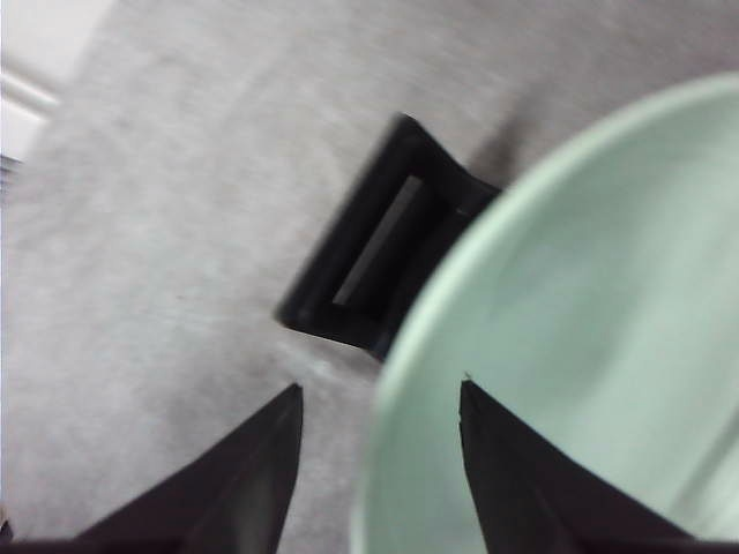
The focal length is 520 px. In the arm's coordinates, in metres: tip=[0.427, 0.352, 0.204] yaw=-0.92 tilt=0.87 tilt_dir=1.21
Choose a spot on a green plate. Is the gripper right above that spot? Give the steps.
Green plate: pixel (583, 300)
Going straight down, the gripper lands at: (403, 404)
Offset right in the picture ≈ 0.039 m
Offset up in the picture ≈ 0.032 m
Picture right, in the arm's axes = (cos(yaw), sin(yaw)) = (cos(-0.92), sin(-0.92)) = (0.606, -0.796)
Picture up, in the arm's axes = (-sin(yaw), cos(yaw)) = (0.796, 0.606)
Move = offset right * picture right + offset up * picture up = 0.039 * (0.606, -0.796) + 0.032 * (0.796, 0.606) = (0.049, -0.012) m
Goal = tip + move = (0.427, 0.352) + (0.049, -0.012) = (0.476, 0.340) m
Length of the move = sqrt(0.049^2 + (-0.012)^2) = 0.050 m
Lined up (within 0.02 m)? 0.050 >= 0.02, so no
